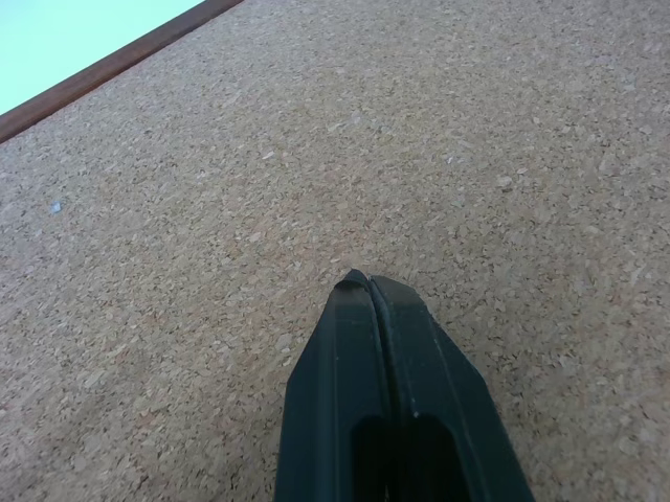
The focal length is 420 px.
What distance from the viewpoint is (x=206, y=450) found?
9.0 centimetres

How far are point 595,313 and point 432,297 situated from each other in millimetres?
37

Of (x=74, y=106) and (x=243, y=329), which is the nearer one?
(x=243, y=329)

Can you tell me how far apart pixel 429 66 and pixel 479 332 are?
0.362ft

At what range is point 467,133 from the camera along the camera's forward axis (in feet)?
0.436

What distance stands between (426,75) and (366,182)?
0.059 metres

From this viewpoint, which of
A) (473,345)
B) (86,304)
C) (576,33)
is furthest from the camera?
(576,33)

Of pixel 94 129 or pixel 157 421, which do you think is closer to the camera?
pixel 157 421

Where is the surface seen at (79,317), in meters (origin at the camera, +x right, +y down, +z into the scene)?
(-0.071, 0.017, 0.115)

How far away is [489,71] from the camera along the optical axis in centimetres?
15.0

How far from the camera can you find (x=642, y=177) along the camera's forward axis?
113 mm

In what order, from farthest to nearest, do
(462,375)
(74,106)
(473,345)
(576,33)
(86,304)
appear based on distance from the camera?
(74,106)
(576,33)
(86,304)
(473,345)
(462,375)

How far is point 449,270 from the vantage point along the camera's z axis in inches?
4.17

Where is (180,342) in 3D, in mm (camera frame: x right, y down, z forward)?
(-39, 22, 106)

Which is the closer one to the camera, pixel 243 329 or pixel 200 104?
pixel 243 329

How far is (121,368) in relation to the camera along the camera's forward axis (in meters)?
0.104

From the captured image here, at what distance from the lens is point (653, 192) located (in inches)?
4.33

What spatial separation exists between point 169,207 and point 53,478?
7.9 centimetres

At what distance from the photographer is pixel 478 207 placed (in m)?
0.116

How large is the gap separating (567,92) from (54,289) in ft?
0.577

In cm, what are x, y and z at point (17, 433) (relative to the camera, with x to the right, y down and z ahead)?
(-7.6, 4.2, 9.9)

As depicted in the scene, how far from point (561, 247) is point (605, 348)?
0.027 m

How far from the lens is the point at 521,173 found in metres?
0.120
